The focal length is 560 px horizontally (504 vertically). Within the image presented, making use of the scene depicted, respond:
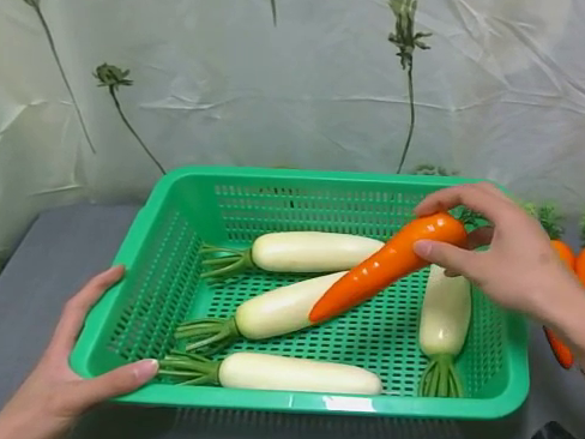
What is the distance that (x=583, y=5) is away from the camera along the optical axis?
46.7 cm

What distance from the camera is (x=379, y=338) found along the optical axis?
54.3 cm

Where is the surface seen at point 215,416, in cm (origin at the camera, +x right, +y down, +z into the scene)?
(-6.6, 19.5, 51.6)

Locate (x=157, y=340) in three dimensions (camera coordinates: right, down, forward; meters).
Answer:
(-0.119, 0.123, 0.540)

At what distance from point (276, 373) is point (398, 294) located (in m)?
0.159

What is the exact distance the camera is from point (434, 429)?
478mm

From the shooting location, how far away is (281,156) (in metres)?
0.690

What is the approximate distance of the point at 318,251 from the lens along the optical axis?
59.4 cm

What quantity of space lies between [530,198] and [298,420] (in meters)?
0.369

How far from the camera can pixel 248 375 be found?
1.635 ft

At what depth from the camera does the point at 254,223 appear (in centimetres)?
62.9

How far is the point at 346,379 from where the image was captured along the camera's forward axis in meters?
0.478

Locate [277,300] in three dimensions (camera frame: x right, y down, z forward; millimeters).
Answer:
(-13, 85, 536)

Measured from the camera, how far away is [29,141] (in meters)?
0.695

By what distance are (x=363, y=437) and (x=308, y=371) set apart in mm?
82
